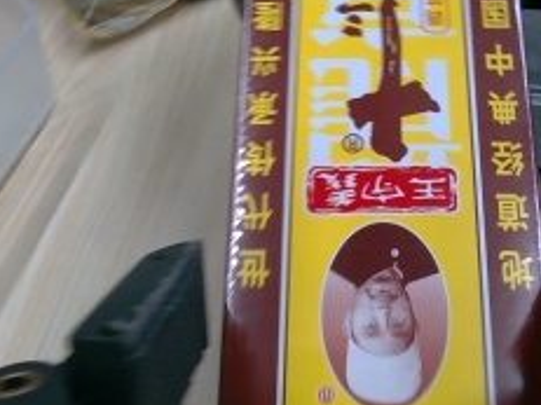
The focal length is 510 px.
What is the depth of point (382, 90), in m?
0.095
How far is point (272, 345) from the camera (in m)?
0.083
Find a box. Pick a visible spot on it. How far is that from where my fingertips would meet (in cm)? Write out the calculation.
Where the fingertips would meet: at (371, 277), depth ~ 11.4 cm
Box: at (387, 378), depth ~ 8.1 cm
Ahead = object depth - fingertip depth = 8.1 - 11.4 = -3.3 cm
Right of the fingertips ~ 0.0 cm
Down from the fingertips ~ 1.4 cm
Total distance = sqrt(ahead**2 + right**2 + down**2) = sqrt((-3.3)**2 + 0.0**2 + 1.4**2) = 3.6 cm
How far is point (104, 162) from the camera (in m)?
0.251
